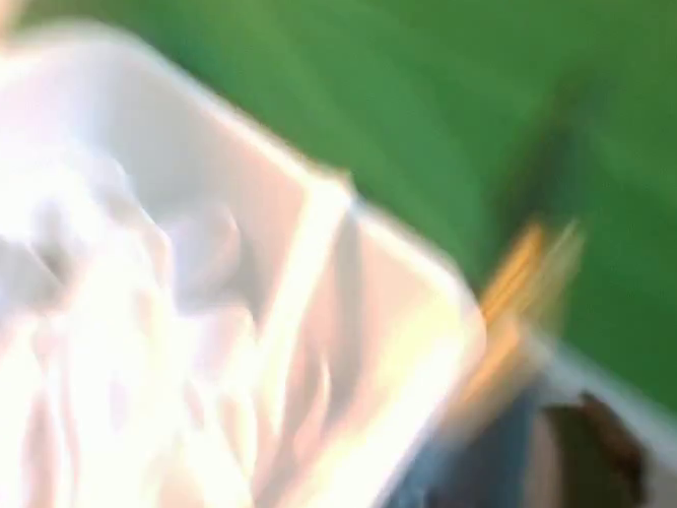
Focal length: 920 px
**How far back from the lens is the spot at (489, 293) in centimeters? Just the number.**
38.4

**Which is the more faraway one, the spot at (170, 189) or the spot at (8, 235)?**
spot at (170, 189)

**depth from camera for the spot at (342, 466)
Answer in centimeters. Just the number.**
28.7

